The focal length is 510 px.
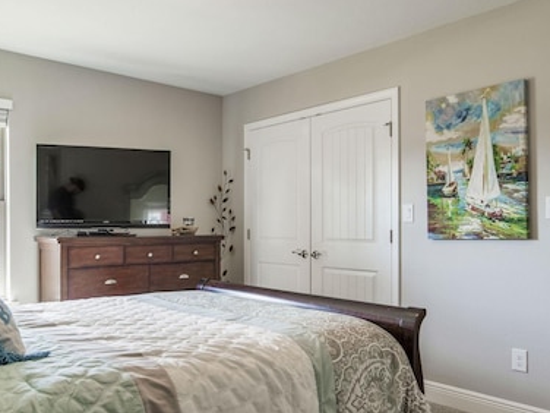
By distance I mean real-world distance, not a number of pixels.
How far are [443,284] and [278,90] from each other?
7.11ft

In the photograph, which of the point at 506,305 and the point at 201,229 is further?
the point at 201,229

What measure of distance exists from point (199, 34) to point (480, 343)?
2627 millimetres

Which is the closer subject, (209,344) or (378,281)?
(209,344)

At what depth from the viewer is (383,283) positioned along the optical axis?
143 inches

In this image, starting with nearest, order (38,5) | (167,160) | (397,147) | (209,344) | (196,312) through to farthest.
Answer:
(209,344), (196,312), (38,5), (397,147), (167,160)

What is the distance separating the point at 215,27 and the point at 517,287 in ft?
7.86

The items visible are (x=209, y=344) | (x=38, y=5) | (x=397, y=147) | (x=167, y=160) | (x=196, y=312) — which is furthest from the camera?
(x=167, y=160)

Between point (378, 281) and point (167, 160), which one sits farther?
point (167, 160)

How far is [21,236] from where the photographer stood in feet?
12.2

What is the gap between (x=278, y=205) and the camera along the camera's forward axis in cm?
446

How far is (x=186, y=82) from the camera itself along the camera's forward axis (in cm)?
456

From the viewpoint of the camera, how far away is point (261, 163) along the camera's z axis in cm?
462

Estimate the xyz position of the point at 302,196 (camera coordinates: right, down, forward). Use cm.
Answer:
(22, -7, 426)

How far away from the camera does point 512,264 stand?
118 inches

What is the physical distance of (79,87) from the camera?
13.3 feet

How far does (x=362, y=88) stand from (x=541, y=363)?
2139mm

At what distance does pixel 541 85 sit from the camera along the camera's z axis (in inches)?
115

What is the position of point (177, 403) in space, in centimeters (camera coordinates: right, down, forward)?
(-26, 53, 134)

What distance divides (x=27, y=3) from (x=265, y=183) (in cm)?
233

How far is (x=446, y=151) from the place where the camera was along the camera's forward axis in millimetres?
3271

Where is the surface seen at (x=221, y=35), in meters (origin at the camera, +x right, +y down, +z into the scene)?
(-0.36, -1.13, 3.47)

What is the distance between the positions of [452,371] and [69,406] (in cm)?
264
